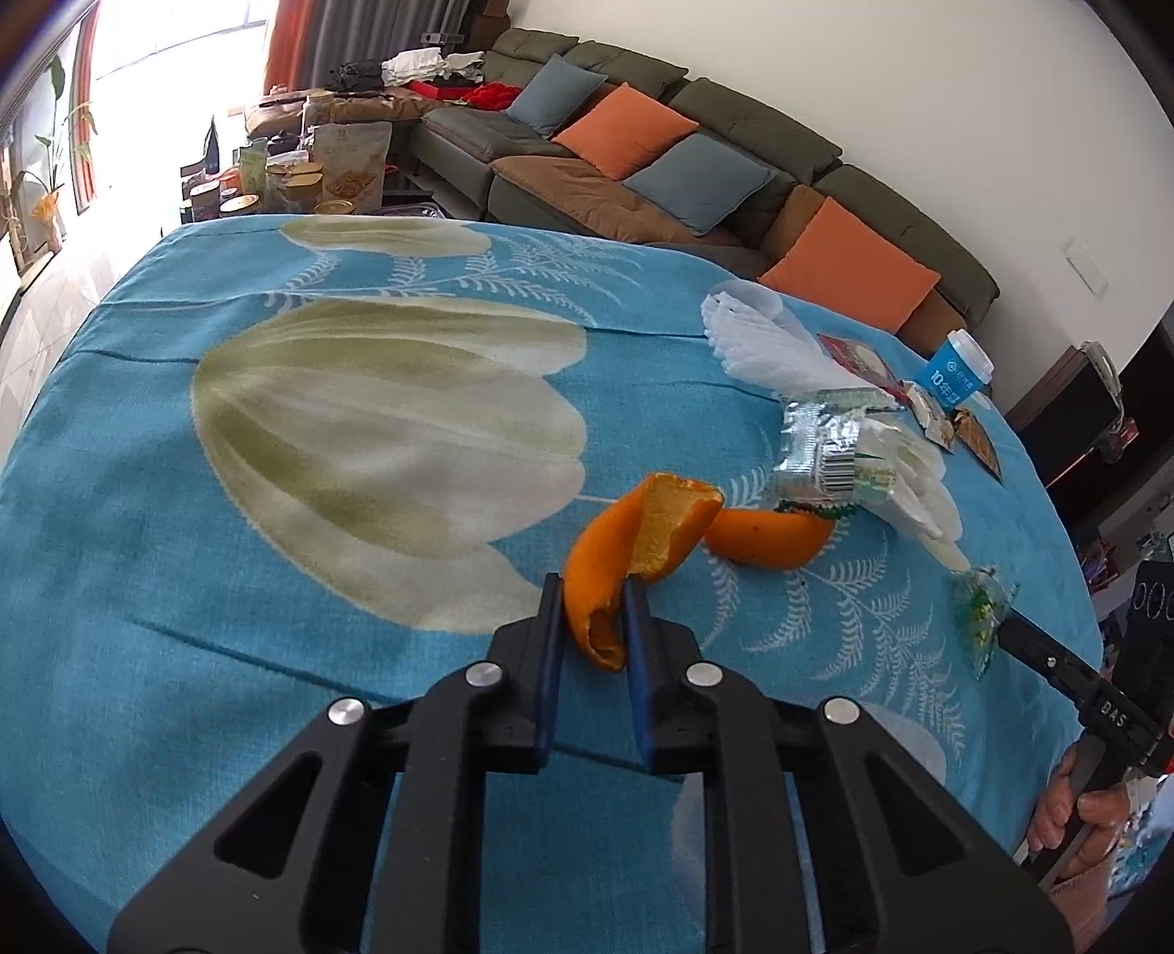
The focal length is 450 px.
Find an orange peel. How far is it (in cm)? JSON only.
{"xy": [639, 544], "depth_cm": 12.6}
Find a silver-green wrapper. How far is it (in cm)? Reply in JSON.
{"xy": [822, 448], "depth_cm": 14.5}
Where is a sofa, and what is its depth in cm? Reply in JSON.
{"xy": [569, 194], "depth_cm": 113.9}
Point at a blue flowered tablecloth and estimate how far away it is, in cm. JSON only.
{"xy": [293, 588], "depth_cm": 9.9}
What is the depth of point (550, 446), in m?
0.16
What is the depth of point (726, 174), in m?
1.17
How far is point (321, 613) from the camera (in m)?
0.10
